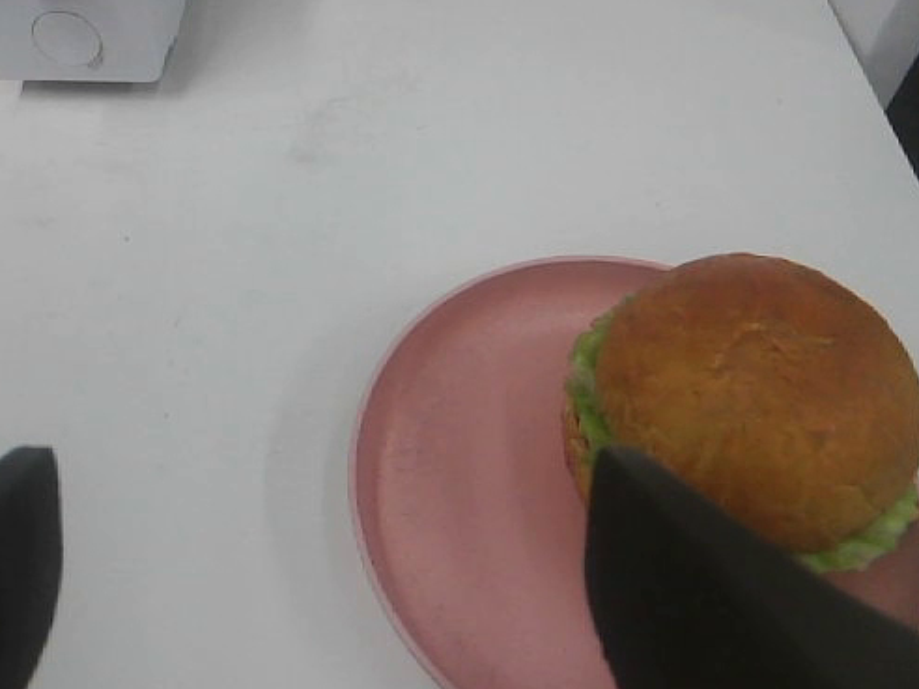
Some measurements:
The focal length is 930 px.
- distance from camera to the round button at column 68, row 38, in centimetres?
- Around 49.7cm.
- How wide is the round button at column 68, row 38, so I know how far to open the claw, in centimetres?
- Approximately 3.5cm.
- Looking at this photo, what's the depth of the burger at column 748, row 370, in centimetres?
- 29.9cm or so.
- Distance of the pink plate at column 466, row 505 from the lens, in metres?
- The pink plate at column 466, row 505 sits about 0.361m away.
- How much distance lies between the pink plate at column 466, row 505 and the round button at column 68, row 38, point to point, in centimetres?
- Just about 31.7cm.
